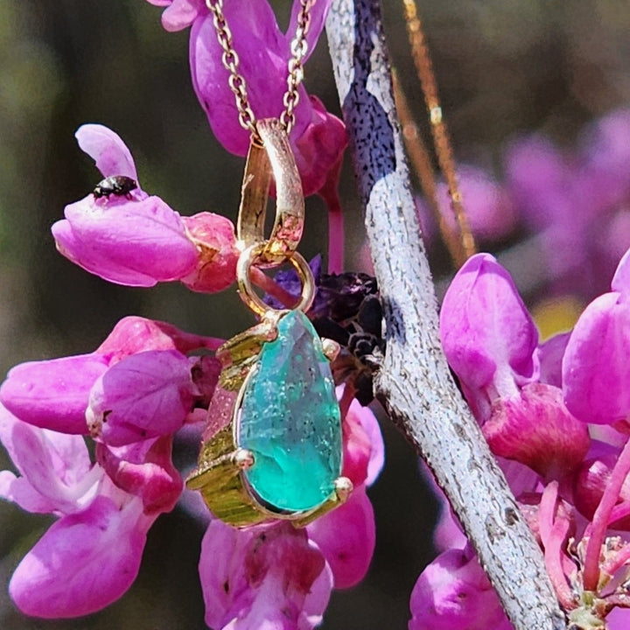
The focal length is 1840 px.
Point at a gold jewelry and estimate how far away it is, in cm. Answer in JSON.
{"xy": [278, 350], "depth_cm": 8.5}
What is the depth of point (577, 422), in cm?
8.6
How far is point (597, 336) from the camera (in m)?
0.082
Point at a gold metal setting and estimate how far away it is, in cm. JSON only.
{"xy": [237, 458], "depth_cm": 8.3}
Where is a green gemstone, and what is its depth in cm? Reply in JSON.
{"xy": [292, 419], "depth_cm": 8.5}
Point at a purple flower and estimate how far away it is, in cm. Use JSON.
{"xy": [122, 224], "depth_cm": 8.8}
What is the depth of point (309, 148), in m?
0.097
